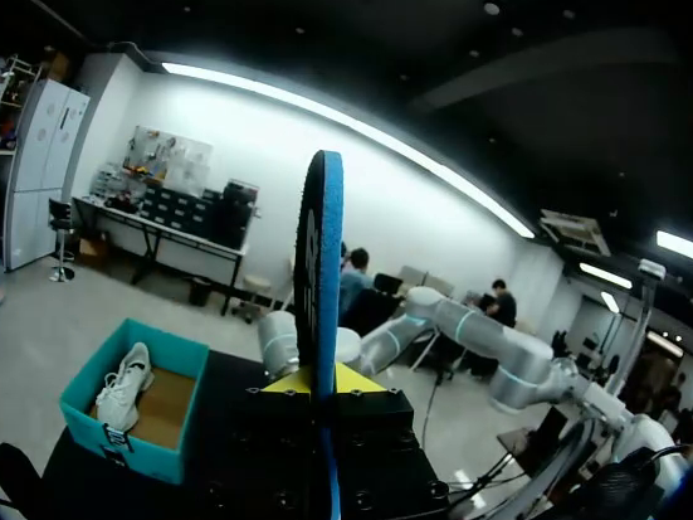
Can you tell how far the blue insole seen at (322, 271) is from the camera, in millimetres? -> 86 mm, roughly.
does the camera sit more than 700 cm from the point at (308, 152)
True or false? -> False.
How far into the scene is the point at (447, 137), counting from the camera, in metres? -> Depth: 3.065 m.
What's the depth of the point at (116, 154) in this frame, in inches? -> Estimated at 86.8 in.
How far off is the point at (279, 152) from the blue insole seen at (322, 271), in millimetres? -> approx 3133 mm
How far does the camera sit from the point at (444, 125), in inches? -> Estimated at 118.4 in.
